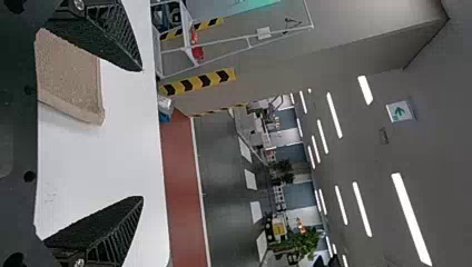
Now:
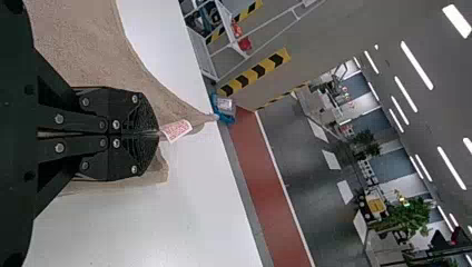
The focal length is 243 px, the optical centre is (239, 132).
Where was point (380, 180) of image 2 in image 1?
[287, 207]
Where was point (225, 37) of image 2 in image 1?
[181, 39]
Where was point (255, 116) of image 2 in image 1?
[190, 122]
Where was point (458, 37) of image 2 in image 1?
[364, 103]
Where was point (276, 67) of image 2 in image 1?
[221, 82]
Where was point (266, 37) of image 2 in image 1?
[219, 53]
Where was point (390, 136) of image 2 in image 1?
[304, 169]
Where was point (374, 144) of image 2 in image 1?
[290, 173]
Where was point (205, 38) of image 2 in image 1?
[160, 33]
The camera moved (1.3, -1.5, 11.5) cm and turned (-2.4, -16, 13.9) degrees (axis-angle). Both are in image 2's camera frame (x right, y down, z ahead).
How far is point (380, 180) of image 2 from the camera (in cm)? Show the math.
In image 1: (287, 207)
Lens distortion: small
Without the rotation = (287, 207) rotated by (2.4, 16, -13.9) degrees = (380, 180)
Disparity in x = 380 - 380 = 0 px, too small to triangulate
Depth ~ 1360.0 cm
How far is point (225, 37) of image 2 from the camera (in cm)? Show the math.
In image 1: (181, 39)
Lens distortion: small
Without the rotation = (181, 39) rotated by (2.4, 16, -13.9) degrees = (228, 39)
Disparity in x = 228 - 225 = 3 px, too small to triangulate
Depth ~ 252.0 cm
